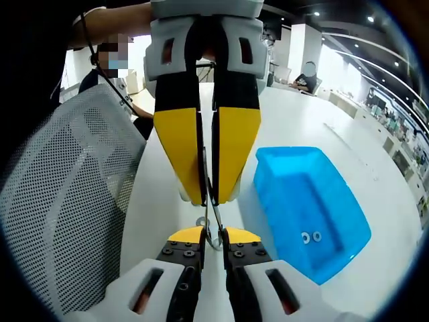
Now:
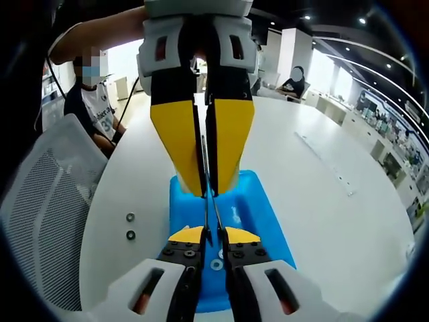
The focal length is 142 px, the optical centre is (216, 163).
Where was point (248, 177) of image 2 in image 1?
[315, 153]
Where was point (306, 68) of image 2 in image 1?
[317, 64]
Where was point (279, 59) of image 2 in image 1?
[290, 54]
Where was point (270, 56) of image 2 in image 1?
[280, 52]
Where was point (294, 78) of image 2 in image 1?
[306, 74]
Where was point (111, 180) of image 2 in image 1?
[157, 160]
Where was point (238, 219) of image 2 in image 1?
[309, 193]
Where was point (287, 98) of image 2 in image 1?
[301, 92]
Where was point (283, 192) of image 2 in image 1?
hidden
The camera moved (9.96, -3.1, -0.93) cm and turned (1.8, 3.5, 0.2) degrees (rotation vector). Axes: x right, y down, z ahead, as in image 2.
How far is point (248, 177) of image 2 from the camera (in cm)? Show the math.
In image 1: (315, 153)
Lens distortion: too large to triangulate
Depth by eye: about 20.5 cm
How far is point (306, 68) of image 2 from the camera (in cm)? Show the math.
In image 1: (317, 64)
Lens distortion: too large to triangulate
Depth by eye: about 277.9 cm
